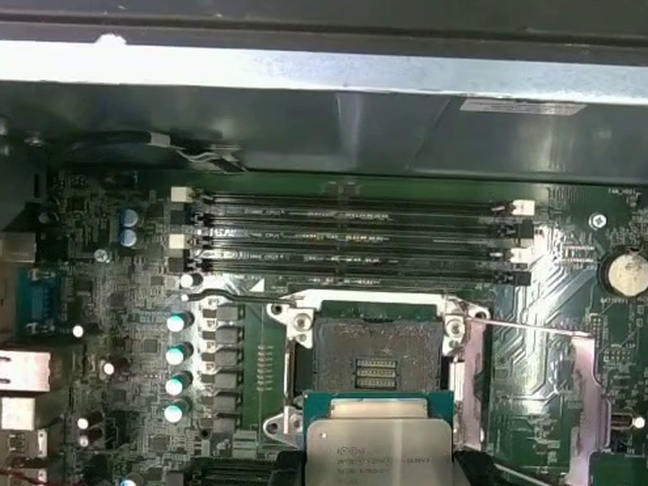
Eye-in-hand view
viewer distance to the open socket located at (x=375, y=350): 0.238 m
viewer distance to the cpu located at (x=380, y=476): 0.148 m
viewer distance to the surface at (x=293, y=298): 0.242 m
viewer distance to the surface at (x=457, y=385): 0.231 m
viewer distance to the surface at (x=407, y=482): 0.147 m
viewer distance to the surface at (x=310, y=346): 0.239 m
